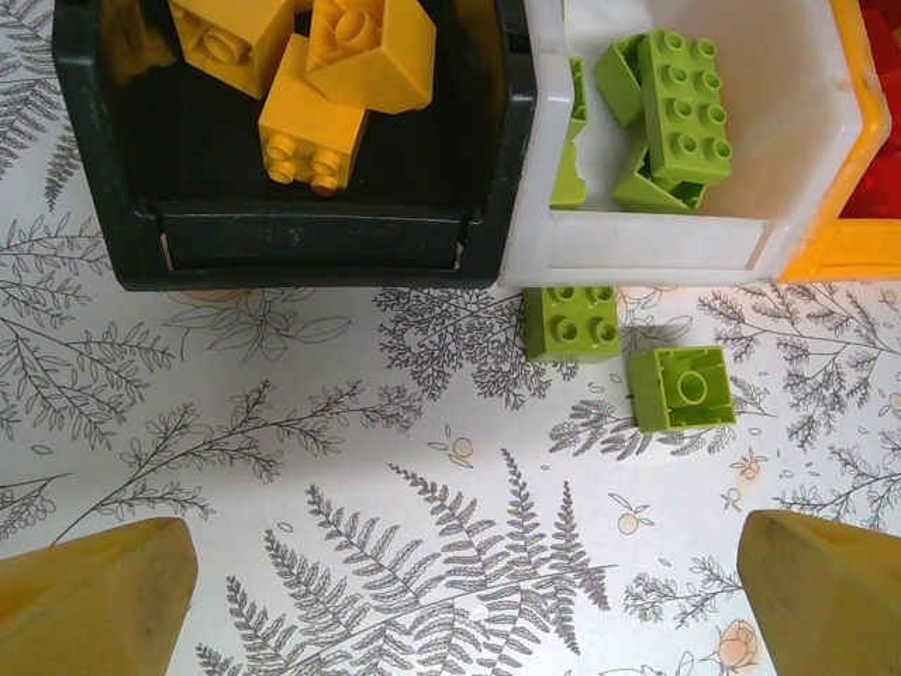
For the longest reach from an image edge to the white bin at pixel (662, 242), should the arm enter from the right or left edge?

left

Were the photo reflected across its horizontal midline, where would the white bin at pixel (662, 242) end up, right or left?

right

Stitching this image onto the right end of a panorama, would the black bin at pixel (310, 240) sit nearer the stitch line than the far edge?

yes

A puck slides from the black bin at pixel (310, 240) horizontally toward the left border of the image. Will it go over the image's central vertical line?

no

